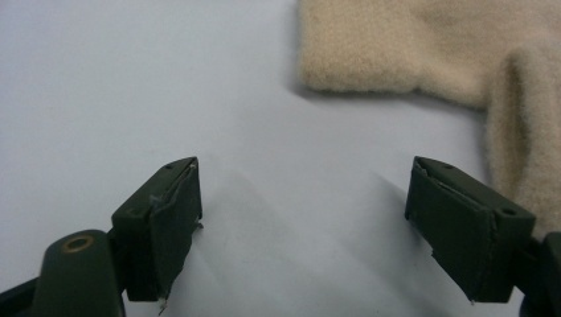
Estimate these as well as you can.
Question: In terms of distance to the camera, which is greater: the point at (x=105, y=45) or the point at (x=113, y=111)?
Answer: the point at (x=105, y=45)

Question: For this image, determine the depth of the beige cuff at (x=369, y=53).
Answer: approximately 12.0 cm

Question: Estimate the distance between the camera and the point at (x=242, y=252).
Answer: approximately 9.8 cm

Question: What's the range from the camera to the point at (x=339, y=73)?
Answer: approximately 12.0 cm

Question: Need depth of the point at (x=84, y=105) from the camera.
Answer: approximately 13.1 cm

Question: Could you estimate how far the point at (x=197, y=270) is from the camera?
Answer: approximately 9.5 cm

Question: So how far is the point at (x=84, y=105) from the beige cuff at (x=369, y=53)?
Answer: approximately 13.0 cm

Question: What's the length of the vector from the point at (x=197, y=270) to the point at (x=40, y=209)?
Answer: approximately 6.6 cm

